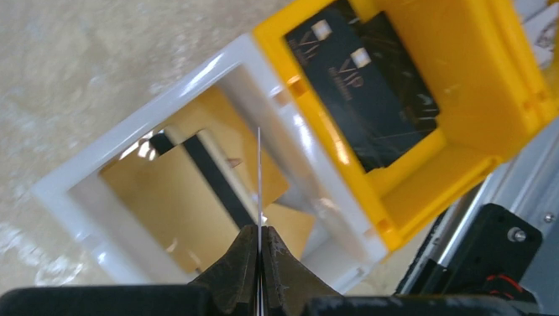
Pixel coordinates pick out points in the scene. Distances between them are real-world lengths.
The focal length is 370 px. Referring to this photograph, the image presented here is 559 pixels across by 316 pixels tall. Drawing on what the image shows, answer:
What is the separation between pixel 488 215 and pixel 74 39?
1.124 ft

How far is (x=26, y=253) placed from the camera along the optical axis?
22.3 centimetres

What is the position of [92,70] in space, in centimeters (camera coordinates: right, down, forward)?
(-11.6, -5.4, 22.3)

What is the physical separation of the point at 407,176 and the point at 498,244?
0.390 ft

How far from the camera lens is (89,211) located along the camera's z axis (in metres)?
0.16

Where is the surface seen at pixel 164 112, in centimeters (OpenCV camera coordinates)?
(-5.3, -2.1, 16.6)

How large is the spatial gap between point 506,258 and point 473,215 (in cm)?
5.5

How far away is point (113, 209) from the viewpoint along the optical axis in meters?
0.20

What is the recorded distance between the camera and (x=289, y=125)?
18.2cm

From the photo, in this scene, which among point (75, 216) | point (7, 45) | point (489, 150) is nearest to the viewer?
point (75, 216)

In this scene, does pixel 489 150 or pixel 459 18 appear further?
pixel 489 150

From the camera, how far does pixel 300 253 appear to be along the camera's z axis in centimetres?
26.7

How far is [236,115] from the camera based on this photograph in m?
0.23

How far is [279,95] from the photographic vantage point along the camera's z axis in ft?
0.58

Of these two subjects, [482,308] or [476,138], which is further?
[476,138]

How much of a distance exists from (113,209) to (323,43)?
16.5 cm

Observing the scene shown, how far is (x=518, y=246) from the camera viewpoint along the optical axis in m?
0.33

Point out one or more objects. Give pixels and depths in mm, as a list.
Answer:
- thin card (259, 178): 233 mm
- yellow bin (507, 128): 233 mm
- white bin (70, 195): 159 mm
